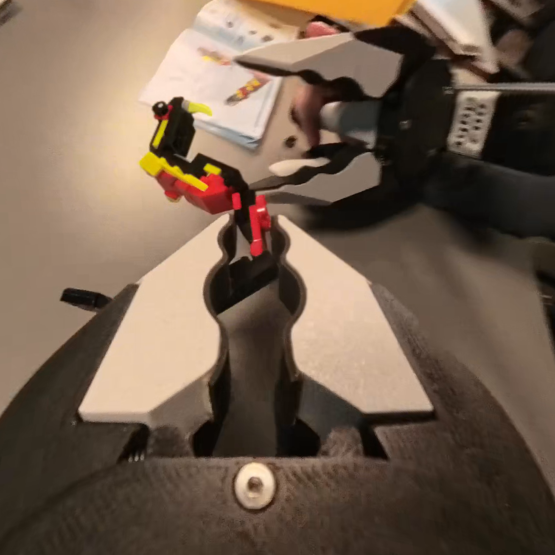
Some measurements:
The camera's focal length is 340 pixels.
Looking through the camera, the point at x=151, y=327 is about 81 mm away.
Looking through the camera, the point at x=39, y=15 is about 264 mm away.
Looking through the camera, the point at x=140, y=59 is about 285 mm away.
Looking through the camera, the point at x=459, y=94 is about 228 mm away.
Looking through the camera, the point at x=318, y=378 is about 72 mm away.
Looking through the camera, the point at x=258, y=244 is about 137 mm away.
